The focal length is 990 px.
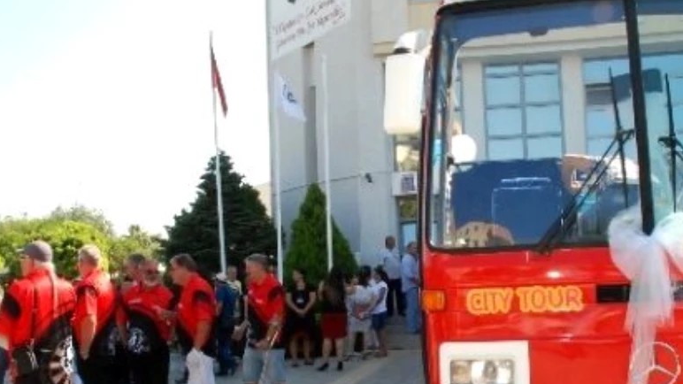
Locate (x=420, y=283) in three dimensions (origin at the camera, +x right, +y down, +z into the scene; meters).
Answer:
(0.47, 0.54, 5.83)

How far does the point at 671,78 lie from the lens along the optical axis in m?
5.62

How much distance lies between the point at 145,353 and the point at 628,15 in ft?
20.1

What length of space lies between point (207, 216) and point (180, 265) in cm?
1861

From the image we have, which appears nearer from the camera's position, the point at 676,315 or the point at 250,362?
the point at 676,315

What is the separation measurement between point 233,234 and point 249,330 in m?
17.7

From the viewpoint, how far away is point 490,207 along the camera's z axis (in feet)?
18.5

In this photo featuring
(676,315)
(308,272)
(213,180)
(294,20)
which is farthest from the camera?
(213,180)

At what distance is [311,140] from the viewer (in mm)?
29471

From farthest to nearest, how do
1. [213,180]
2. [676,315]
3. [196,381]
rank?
[213,180]
[196,381]
[676,315]

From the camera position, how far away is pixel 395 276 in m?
21.8

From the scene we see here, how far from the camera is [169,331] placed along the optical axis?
10.2 meters

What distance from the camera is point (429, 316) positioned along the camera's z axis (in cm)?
559

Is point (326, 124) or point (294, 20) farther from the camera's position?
point (326, 124)

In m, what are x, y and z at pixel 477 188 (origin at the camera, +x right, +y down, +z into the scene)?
(0.79, -0.02, 5.74)

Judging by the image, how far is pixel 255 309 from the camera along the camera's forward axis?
9.57 meters

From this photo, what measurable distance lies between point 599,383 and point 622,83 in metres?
1.72

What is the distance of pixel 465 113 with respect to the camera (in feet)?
19.7

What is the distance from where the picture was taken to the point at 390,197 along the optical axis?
83.5 ft

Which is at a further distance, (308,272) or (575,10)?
(308,272)

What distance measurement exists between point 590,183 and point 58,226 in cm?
3930

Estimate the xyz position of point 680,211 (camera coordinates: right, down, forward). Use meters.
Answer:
(1.86, 0.10, 5.34)

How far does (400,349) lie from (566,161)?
13.8 meters
